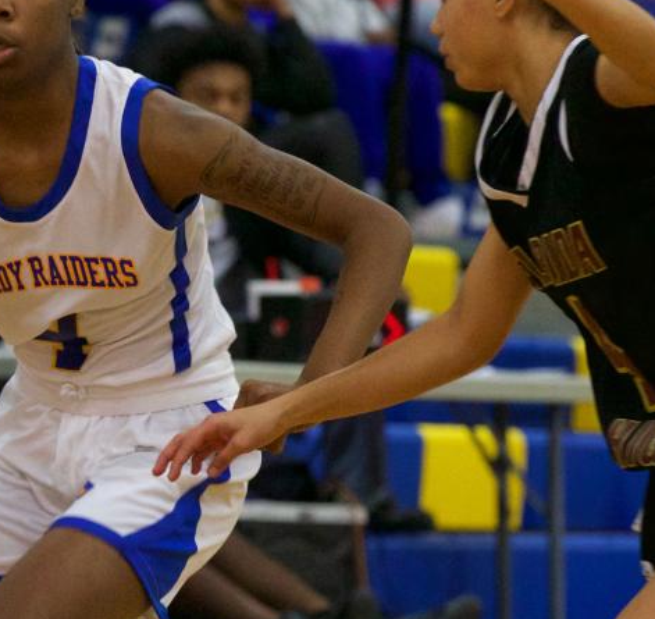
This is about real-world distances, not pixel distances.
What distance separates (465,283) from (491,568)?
24.8ft

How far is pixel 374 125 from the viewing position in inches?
767

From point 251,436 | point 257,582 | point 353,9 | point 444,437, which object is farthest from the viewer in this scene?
point 353,9

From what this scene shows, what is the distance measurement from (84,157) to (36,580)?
0.80m

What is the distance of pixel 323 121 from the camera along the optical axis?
1564 cm

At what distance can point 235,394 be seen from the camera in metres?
7.71

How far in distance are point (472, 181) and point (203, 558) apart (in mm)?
12898

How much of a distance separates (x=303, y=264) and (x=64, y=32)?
7.07m

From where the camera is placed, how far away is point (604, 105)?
6.47m

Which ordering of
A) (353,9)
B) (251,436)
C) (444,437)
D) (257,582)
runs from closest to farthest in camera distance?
(251,436) → (257,582) → (444,437) → (353,9)

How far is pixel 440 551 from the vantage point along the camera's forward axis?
14.5m

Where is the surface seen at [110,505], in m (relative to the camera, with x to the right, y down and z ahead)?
(-0.36, 0.33, 7.14)

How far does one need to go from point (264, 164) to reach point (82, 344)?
456 mm

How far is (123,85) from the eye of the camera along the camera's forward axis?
7.50 meters

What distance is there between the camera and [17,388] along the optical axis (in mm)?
7692

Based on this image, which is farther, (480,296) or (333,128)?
(333,128)

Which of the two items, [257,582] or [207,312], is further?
[257,582]

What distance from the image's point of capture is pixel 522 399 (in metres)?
13.5

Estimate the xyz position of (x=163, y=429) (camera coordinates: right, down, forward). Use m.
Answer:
(-0.28, 0.21, 7.43)

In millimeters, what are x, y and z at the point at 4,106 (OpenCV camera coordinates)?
(-552, -348, 7339)

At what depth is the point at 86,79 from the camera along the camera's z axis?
7.45 meters

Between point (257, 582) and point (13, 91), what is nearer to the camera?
point (13, 91)

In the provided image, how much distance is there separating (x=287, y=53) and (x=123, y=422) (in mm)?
8854
